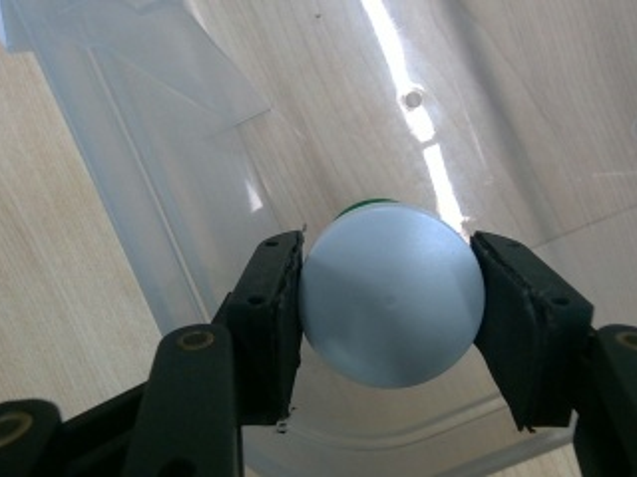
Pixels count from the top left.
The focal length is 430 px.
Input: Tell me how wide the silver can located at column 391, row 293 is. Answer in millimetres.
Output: Measured across, the silver can located at column 391, row 293 comes to 37 millimetres.
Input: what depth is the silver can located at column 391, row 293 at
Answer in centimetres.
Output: The silver can located at column 391, row 293 is at a depth of 8.4 centimetres.
